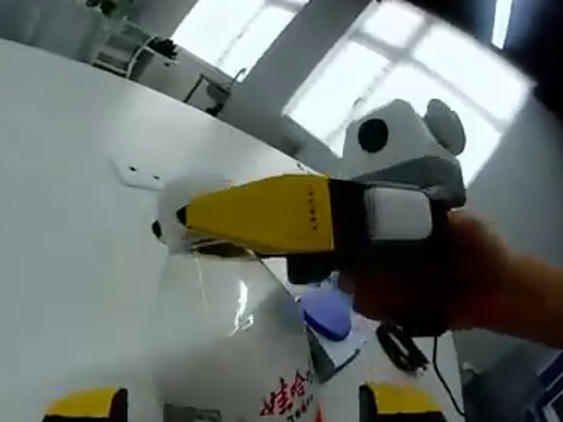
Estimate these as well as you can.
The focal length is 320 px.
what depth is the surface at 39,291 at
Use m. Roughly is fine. 0.14 metres
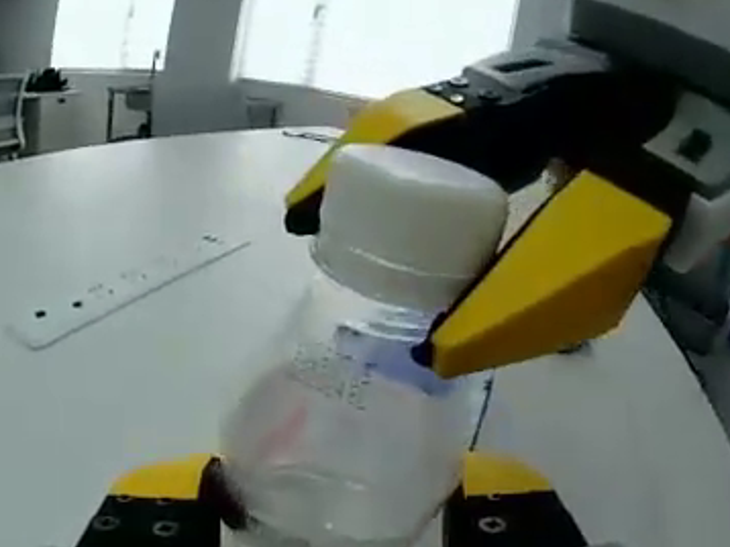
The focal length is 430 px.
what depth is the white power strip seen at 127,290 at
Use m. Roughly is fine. 0.33 metres
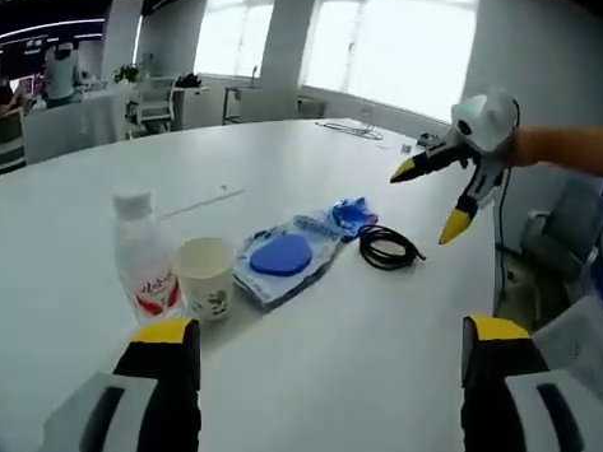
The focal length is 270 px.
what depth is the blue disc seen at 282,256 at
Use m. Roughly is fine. 0.41 metres
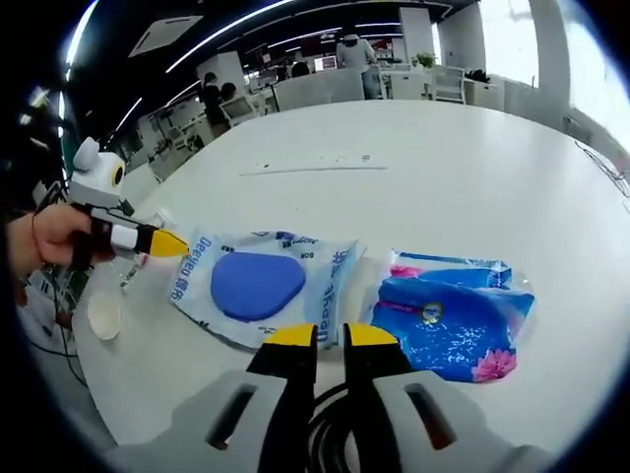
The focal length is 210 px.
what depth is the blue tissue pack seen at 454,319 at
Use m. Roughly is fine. 0.12 metres
